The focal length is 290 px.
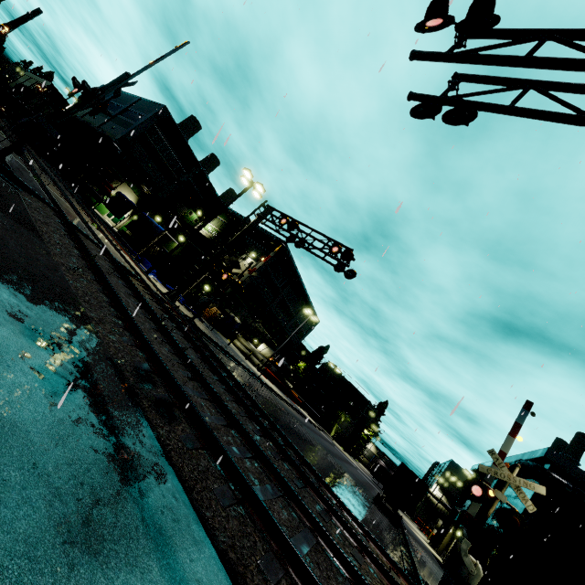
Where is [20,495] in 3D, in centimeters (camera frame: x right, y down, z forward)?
(-178, 133, 192)

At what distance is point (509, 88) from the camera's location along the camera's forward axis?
5.78m

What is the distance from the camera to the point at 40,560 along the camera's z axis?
1.71 m

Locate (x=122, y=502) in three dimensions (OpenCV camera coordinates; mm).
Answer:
(-1492, 1836, 2561)

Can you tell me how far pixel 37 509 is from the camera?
1932mm

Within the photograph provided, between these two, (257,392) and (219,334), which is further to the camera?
(219,334)

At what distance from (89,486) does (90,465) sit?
9.4 inches

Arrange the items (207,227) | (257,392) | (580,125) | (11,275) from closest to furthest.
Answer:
(11,275) → (580,125) → (257,392) → (207,227)

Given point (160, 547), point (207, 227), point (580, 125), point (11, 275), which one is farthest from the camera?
point (207, 227)

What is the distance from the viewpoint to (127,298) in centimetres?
907

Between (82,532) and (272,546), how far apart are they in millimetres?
2535

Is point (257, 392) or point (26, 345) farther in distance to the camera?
point (257, 392)

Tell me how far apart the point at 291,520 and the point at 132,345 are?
436cm

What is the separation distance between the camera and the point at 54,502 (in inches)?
81.4

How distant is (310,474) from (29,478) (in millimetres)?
9589

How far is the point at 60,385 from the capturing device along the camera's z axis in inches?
125

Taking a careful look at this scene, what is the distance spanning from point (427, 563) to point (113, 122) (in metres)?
54.2

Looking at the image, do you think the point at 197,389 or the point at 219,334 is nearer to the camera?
the point at 197,389

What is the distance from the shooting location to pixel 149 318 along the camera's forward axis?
9.08 meters

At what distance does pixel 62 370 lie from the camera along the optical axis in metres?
3.43

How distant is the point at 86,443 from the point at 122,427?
2.35 feet

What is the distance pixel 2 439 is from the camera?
84.0 inches

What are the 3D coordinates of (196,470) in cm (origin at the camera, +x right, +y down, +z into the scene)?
(-129, 240, 395)
